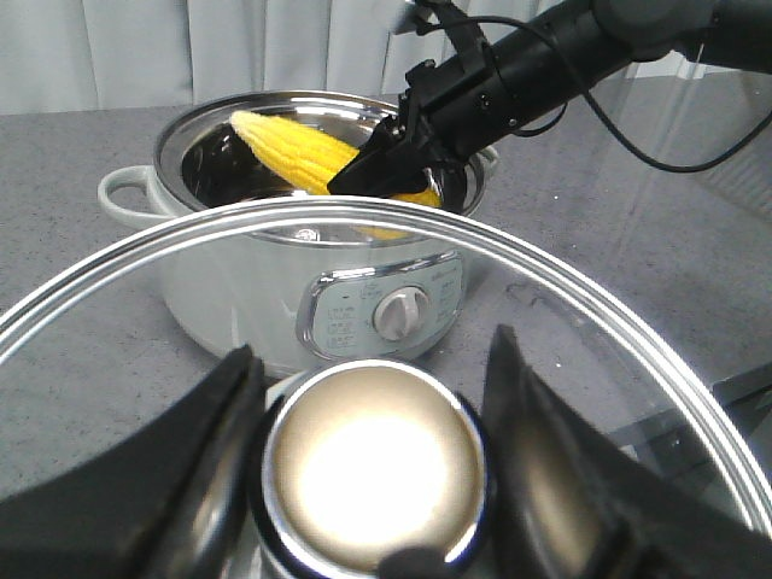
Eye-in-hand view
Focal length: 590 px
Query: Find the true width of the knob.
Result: About 4.0 centimeters.
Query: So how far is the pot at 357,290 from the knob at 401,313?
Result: About 3.5 centimeters.
